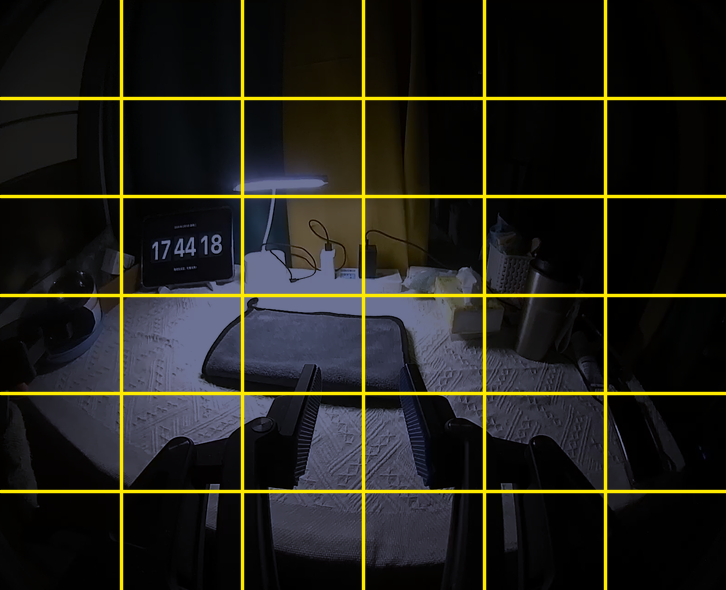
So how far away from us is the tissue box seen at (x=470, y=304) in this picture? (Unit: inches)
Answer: The distance between the lens and the tissue box seen at (x=470, y=304) is 16.9 inches.
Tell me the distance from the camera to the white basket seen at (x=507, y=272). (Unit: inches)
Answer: The estimated depth of the white basket seen at (x=507, y=272) from the camera is 21.6 inches.
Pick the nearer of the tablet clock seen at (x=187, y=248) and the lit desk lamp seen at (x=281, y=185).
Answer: Between the lit desk lamp seen at (x=281, y=185) and the tablet clock seen at (x=187, y=248), the nearer to the camera turns out to be the lit desk lamp.
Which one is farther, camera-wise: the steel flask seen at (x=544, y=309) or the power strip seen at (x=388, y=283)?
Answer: Looking at the steel flask seen at (x=544, y=309) and the power strip seen at (x=388, y=283), the one further back is the power strip.
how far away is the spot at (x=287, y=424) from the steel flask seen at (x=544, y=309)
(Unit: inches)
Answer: The distance separating the steel flask seen at (x=544, y=309) and the spot at (x=287, y=424) is roughly 16.5 inches.
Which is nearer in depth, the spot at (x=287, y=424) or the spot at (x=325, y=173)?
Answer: In the comparison between the spot at (x=287, y=424) and the spot at (x=325, y=173), the closer to the camera is the spot at (x=287, y=424).
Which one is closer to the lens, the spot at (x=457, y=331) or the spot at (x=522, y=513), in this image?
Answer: Looking at the spot at (x=457, y=331) and the spot at (x=522, y=513), what sits nearer the lens is the spot at (x=522, y=513).
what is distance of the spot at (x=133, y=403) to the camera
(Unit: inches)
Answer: The spot at (x=133, y=403) is at a depth of 11.3 inches.
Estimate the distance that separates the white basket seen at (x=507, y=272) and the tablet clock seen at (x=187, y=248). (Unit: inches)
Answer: The tablet clock seen at (x=187, y=248) lies at a distance from the white basket seen at (x=507, y=272) of about 28.8 inches.
